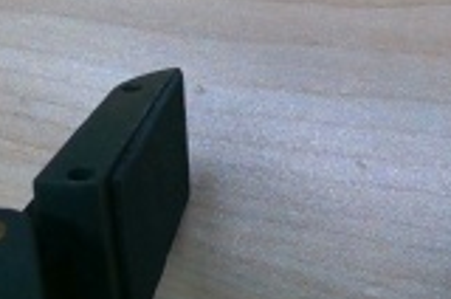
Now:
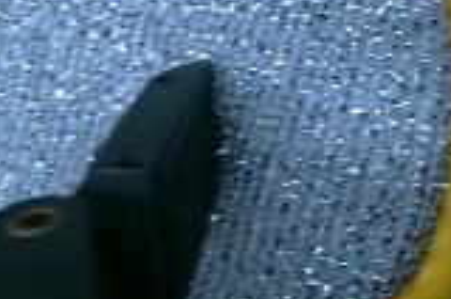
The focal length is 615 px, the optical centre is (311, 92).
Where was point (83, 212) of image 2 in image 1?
on the gripper
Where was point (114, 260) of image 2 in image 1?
on the gripper
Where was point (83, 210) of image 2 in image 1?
on the gripper
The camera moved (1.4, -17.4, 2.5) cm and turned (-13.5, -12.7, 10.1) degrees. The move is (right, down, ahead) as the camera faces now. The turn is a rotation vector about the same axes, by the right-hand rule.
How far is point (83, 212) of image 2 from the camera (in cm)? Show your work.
Match in image 1: it moves with the camera, so can't triangulate
Estimated depth: about 6.5 cm
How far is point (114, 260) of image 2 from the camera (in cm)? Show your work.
Match in image 1: it moves with the camera, so can't triangulate
Estimated depth: about 6.8 cm
